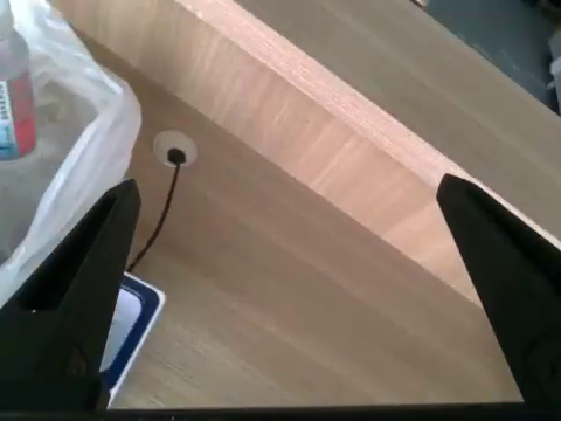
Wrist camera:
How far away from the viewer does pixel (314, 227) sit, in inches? 22
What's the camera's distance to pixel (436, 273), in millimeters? 608
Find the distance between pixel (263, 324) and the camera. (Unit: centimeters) 46
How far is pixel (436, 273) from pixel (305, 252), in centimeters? 22
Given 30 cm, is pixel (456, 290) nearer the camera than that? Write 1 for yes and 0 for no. 0
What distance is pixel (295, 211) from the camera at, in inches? 22
